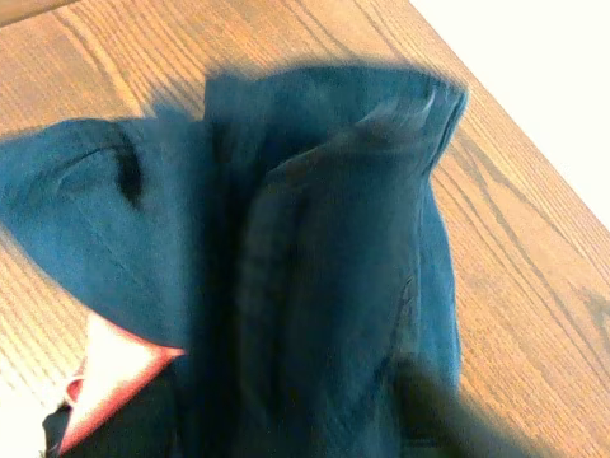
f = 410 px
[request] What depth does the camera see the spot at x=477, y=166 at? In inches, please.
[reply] 17.3 in
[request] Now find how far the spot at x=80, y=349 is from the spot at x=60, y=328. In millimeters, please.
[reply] 18 mm
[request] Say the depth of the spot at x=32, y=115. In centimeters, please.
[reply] 29.0 cm
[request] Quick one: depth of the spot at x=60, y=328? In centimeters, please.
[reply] 25.4 cm
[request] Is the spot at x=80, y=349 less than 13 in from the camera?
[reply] yes
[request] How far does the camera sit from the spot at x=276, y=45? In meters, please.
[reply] 0.396 m
